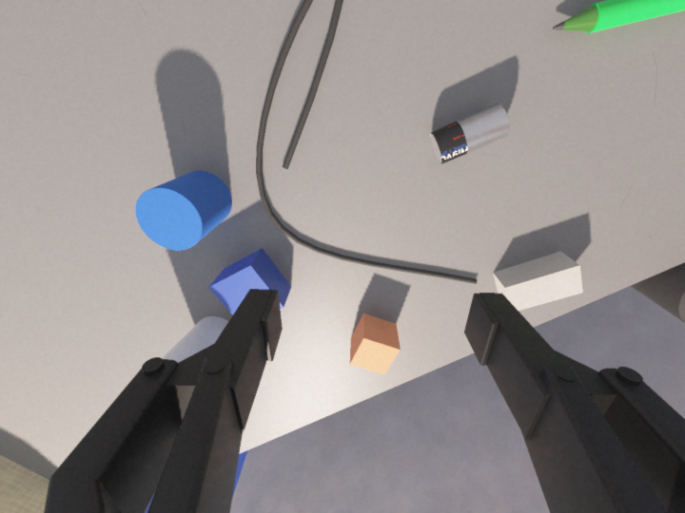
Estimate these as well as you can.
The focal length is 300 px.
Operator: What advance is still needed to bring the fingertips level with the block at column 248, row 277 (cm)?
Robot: approximately 14.3 cm
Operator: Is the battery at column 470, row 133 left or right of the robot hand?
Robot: right
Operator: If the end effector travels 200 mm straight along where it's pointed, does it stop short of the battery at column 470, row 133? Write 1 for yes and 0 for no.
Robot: 0
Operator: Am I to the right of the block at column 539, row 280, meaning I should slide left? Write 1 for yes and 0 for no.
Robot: 0
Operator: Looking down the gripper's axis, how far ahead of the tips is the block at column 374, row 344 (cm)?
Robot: approximately 13.6 cm
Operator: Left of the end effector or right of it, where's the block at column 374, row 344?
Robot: right
